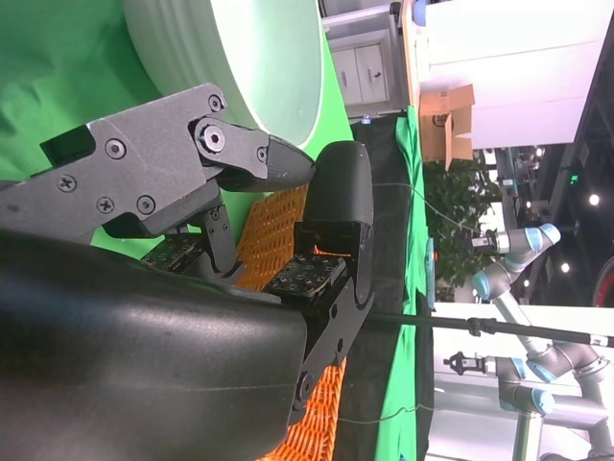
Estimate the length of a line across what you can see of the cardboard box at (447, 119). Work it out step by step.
Physical size: about 47.9 cm
Endpoints: (447, 91), (447, 169)
Apparent size = 169 - 91 = 78 px
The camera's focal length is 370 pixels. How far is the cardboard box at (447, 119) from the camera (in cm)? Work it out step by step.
Distance = focal length * physical size / apparent size = 370 * 47.9 / 78 = 227.2 cm
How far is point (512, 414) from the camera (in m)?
1.356
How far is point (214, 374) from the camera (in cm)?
8.6
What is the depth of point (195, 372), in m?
0.081
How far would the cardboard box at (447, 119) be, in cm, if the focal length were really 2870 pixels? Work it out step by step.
Distance = focal length * physical size / apparent size = 2870 * 47.9 / 78 = 1762.5 cm
